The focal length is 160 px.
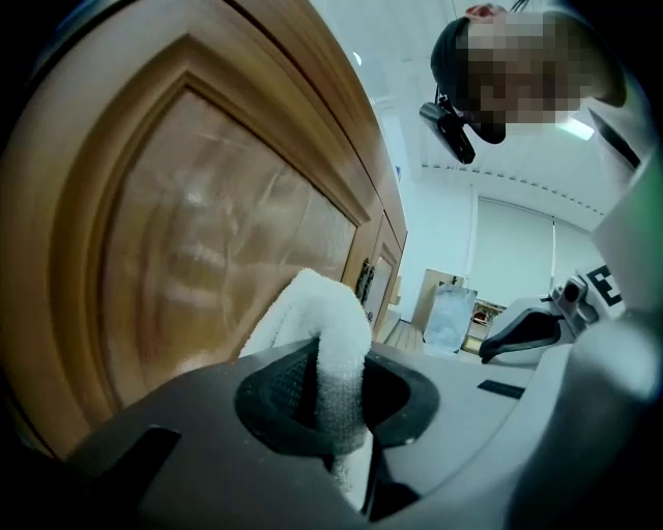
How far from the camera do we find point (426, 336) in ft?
6.11

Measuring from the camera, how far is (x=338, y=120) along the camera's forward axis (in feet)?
0.36

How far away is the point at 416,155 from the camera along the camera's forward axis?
2.27 m

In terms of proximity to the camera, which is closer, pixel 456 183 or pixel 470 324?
pixel 470 324

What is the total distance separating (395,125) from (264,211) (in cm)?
502.6

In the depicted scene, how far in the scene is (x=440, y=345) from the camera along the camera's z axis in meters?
1.74

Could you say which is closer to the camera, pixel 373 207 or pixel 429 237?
pixel 373 207

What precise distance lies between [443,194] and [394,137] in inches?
79.58

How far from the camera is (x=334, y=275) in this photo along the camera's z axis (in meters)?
0.16

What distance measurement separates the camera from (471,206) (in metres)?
2.27

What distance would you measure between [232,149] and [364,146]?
0.496ft

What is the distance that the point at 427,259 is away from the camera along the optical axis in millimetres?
2597

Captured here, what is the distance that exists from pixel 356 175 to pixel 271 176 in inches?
4.10

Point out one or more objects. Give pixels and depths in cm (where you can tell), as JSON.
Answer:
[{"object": "wooden cabinet door", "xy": [198, 239], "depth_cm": 5.8}, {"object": "white cloth", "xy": [323, 342]}]

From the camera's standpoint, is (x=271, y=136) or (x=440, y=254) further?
(x=440, y=254)

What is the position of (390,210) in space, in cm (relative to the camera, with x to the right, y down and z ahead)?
(10.3, -9.3, 26.5)

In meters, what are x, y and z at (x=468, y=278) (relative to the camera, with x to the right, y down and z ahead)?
(2.380, 0.298, 2.226)

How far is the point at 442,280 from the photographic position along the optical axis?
2.39 m
